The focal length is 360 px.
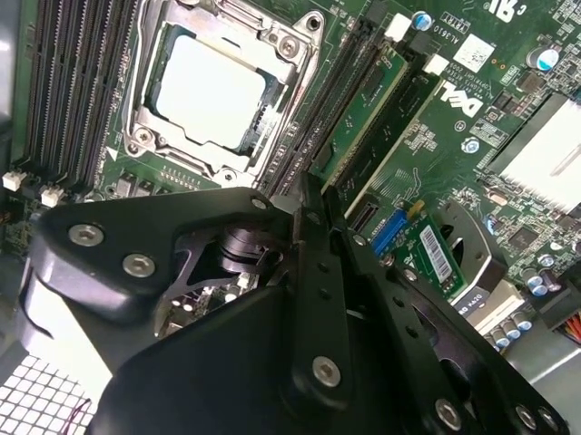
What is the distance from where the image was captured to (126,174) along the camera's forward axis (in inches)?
7.65

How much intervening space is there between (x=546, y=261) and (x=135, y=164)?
0.771 ft

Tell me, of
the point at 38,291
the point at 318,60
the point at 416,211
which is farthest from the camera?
the point at 416,211

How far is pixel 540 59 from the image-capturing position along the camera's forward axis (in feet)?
0.472

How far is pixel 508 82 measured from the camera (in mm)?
157

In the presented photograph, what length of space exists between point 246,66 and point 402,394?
138 mm

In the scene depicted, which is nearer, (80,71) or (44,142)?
(80,71)

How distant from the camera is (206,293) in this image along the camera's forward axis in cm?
23.6

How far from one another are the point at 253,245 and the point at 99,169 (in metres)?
0.130

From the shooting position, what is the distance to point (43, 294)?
2.77 inches

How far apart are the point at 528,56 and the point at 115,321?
0.181m

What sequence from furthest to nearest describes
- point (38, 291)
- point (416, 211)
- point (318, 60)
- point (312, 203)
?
point (416, 211) > point (318, 60) > point (312, 203) > point (38, 291)

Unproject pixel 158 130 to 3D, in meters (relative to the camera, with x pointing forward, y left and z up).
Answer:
(0.175, 0.064, 0.041)

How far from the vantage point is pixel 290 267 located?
98 mm

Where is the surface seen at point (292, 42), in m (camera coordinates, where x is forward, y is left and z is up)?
(0.152, -0.002, 0.074)

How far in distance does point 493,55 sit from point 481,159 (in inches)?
1.90

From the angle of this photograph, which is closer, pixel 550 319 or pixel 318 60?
pixel 318 60

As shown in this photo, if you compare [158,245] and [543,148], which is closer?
[158,245]

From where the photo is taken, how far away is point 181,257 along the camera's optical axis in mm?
97

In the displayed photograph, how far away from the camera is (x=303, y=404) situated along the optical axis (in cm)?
5.9

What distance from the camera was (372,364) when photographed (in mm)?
79

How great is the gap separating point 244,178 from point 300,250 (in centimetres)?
9.8

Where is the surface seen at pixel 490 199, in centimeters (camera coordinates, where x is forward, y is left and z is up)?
(18.7, -10.5, 0.8)
